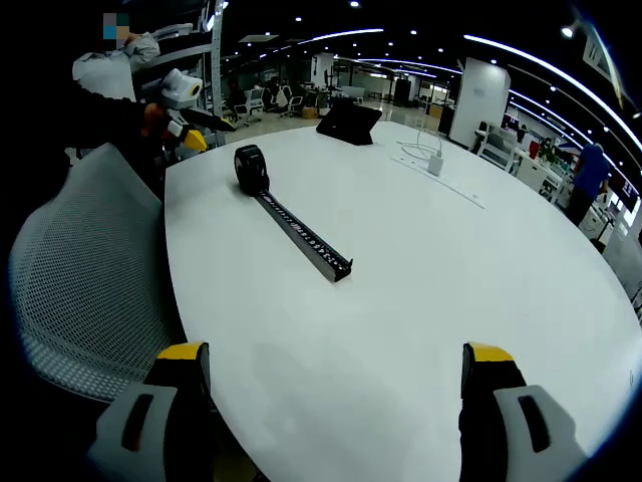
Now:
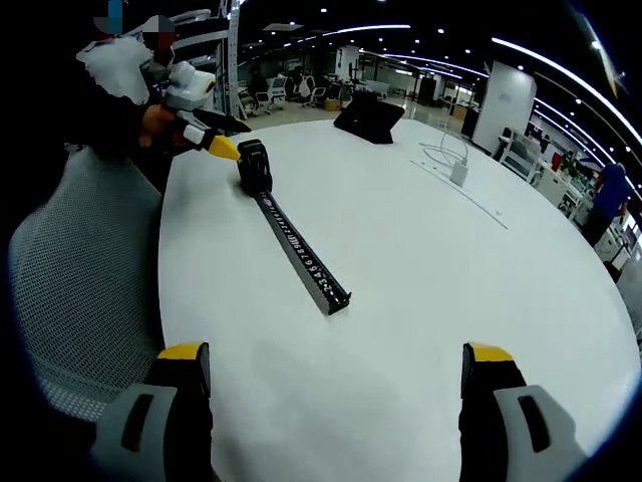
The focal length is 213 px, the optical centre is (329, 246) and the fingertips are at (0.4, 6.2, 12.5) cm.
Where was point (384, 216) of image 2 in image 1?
[372, 205]
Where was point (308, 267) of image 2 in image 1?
[317, 250]
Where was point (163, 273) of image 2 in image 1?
[174, 268]
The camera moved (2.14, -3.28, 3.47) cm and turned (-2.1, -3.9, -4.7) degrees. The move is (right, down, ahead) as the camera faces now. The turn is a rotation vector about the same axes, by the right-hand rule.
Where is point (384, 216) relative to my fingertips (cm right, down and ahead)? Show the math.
In image 1: (372, 205)
Lens distortion: small
Without the rotation = (372, 205) rotated by (2.1, 3.9, 4.7) degrees = (391, 200)
Shift in y = 200 - 216 = -16 px
Pixels from centre = 200 - 246 = -46 px
Depth = (focal length * move down - pixels from centre * move ahead) / shift = (213 * (-3.28) - (-46) * 3.47) / (-16) = (-698.64 - (-159.62)) / (-16) = -539.02 / (-16) = 33.7 cm
Right of the camera: about 9.0 cm
Down from the camera: about -4.9 cm
Offset = (right, down, depth) - fingertips = (9.0, -4.9, 33.7) - (0.4, 6.2, 12.5) = (8.6, -11.1, 21.2) cm
Between the fingers? no
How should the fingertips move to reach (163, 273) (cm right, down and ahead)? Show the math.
In image 1: (174, 268)
Lens distortion: too large to triangulate
Depth: about 22.3 cm
Right of the camera: about -22.5 cm
Down from the camera: about 3.7 cm
Offset = (right, down, depth) - fingertips = (-22.5, 3.7, 22.3) - (0.4, 6.2, 12.5) = (-22.9, -2.5, 9.8) cm
Between the fingers? no
